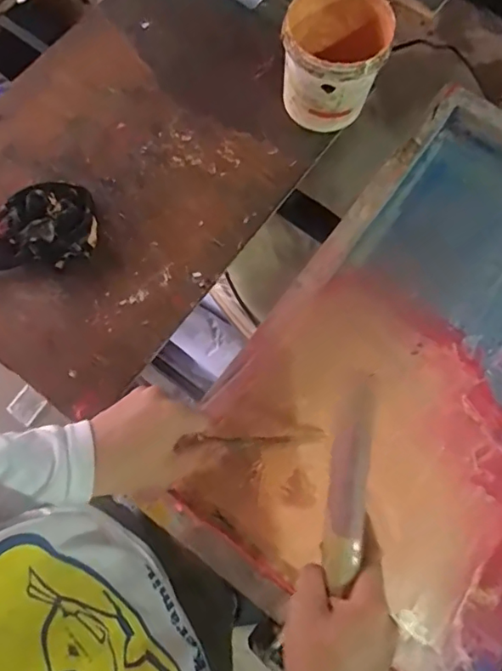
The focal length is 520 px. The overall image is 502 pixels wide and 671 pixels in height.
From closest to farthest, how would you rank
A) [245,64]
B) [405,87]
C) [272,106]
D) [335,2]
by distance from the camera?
[335,2] → [272,106] → [245,64] → [405,87]

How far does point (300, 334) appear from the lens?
59.7 centimetres

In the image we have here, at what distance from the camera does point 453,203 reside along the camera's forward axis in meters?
0.691

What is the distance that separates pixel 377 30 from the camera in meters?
0.662

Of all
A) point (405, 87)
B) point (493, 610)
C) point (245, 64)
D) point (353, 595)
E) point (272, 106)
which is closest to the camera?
point (353, 595)

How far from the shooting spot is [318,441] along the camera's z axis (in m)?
0.573

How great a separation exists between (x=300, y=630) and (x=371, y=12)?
67.8 centimetres

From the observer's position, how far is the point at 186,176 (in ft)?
2.244

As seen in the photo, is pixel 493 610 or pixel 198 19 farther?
pixel 198 19

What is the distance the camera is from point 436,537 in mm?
570

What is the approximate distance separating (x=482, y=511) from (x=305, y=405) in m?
0.223

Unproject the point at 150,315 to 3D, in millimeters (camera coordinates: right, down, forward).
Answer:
(-121, -24, 623)

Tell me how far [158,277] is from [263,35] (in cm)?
42.9

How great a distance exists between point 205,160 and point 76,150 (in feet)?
0.563

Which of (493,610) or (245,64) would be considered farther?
(245,64)

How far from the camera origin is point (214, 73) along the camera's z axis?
79.9cm

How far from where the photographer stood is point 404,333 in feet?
2.039

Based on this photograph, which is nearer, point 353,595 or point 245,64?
point 353,595

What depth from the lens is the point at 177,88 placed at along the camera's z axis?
806 mm

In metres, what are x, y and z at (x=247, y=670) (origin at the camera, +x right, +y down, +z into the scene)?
(-0.005, 0.522, 0.817)

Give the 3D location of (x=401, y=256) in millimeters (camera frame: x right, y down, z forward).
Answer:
(191, -100, 662)

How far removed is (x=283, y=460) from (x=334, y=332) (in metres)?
0.157

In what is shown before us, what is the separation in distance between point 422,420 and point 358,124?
4.270 feet
